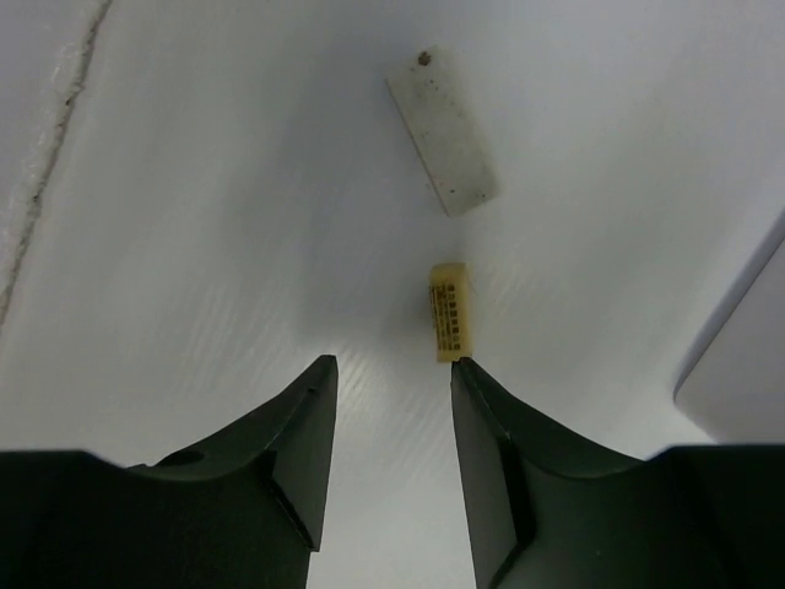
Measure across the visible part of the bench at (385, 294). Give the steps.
True size ≈ 27.5 cm
Endpoints: (14, 294), (724, 294)
Apparent size = 724 − 14 = 710 px
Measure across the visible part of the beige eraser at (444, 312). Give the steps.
True size ≈ 1.3 cm
Endpoints: (431, 313), (468, 312)
Apparent size = √((468 − 431)² + (313 − 312)²) = 37 px
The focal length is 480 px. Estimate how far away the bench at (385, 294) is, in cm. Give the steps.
Distance = focal length × true size ÷ apparent size = 480 × 27.5 ÷ 710 = 18.6 cm
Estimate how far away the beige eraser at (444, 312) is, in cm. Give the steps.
Distance = focal length × true size ÷ apparent size = 480 × 1.3 ÷ 37 = 16.9 cm
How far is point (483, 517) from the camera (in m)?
0.10
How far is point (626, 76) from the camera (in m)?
0.17
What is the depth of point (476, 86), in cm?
16.9
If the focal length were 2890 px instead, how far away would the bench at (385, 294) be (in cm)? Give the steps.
Distance = focal length × true size ÷ apparent size = 2890 × 27.5 ÷ 710 = 111.9 cm
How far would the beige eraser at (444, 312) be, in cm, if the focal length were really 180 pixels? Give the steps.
Distance = focal length × true size ÷ apparent size = 180 × 1.3 ÷ 37 = 6.3 cm
